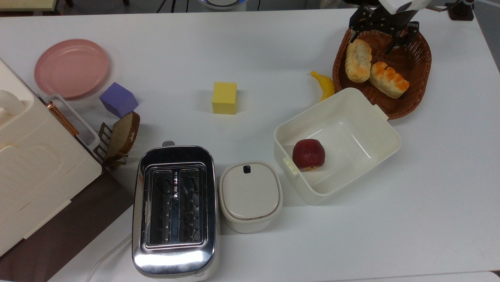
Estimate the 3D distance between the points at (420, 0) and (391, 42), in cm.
17.9
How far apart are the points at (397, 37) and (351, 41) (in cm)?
10.5
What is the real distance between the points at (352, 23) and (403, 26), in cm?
11.2
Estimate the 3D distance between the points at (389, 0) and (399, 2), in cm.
1.9
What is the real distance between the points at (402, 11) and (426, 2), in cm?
4.6
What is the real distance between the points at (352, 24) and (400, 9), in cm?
14.4
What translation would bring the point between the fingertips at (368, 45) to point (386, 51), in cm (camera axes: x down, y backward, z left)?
1.8, 1.0, -4.1
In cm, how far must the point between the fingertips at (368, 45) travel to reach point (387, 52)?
4.9
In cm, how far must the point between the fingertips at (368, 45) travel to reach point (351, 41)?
4.9
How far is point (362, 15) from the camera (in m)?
0.786
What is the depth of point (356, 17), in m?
0.798
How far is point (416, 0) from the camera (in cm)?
68.0
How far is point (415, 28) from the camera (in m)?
0.788
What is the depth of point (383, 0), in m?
0.683
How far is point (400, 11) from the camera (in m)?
0.725
